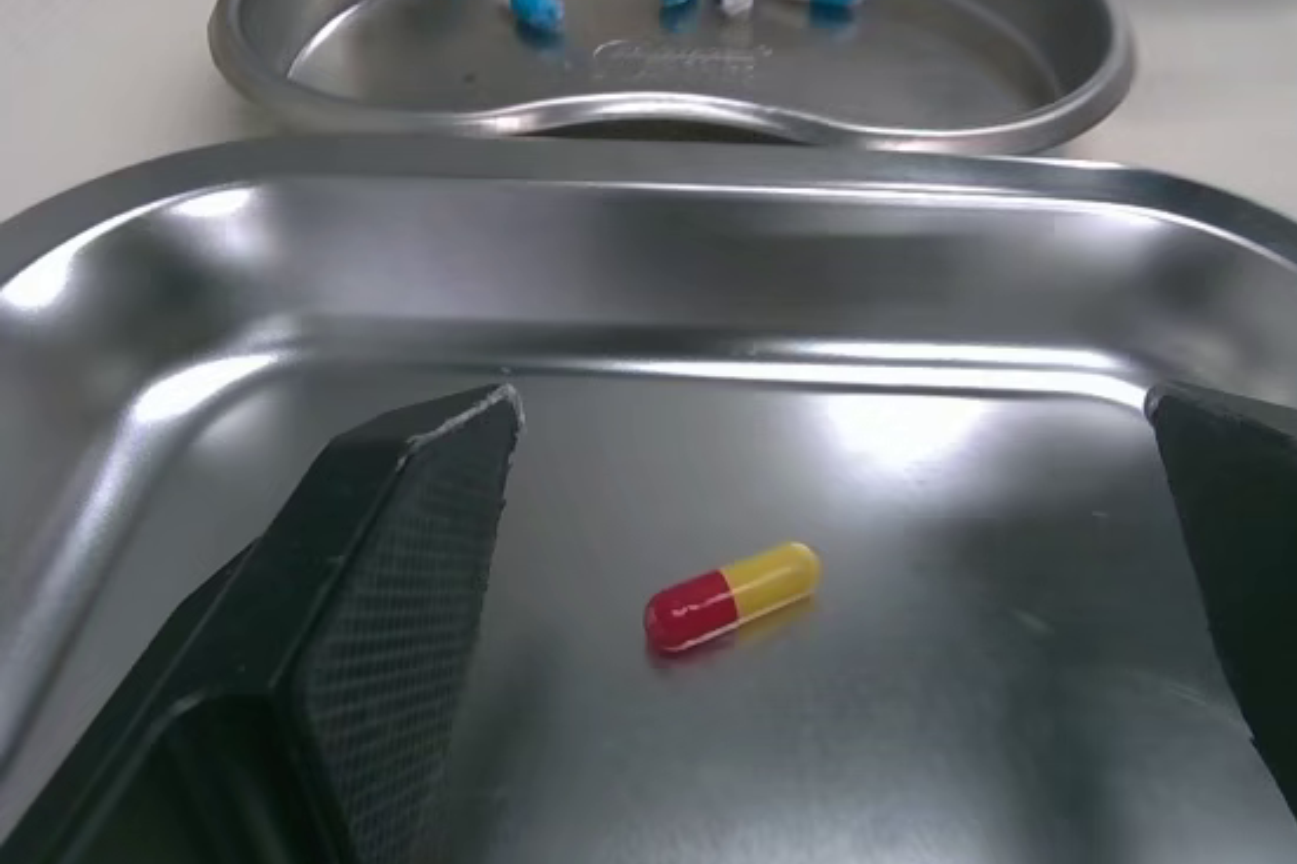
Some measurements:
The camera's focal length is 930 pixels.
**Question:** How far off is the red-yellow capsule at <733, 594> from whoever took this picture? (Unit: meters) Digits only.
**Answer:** 0.119

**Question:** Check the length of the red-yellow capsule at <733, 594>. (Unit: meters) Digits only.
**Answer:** 0.024

